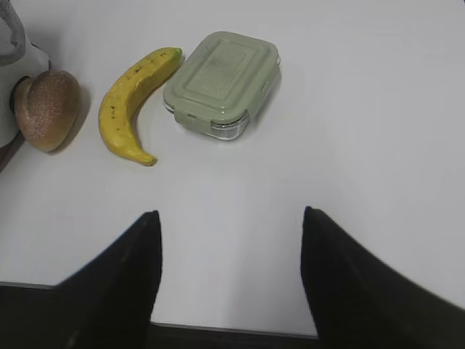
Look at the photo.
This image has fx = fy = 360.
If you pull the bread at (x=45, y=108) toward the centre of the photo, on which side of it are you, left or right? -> right
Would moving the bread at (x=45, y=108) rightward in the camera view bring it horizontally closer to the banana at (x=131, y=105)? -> yes
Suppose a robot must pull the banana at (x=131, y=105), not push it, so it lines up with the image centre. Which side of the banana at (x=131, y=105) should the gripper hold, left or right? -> right
